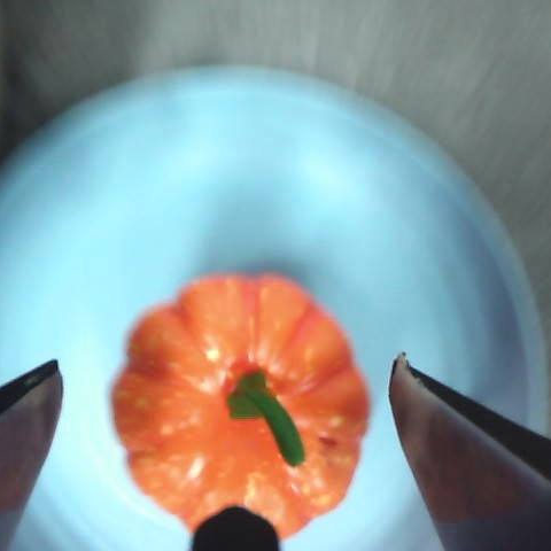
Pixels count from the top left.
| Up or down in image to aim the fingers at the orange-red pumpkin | down |
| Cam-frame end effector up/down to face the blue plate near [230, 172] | up |
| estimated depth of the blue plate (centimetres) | 20.1 |
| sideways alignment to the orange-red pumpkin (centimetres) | 0.4 right |
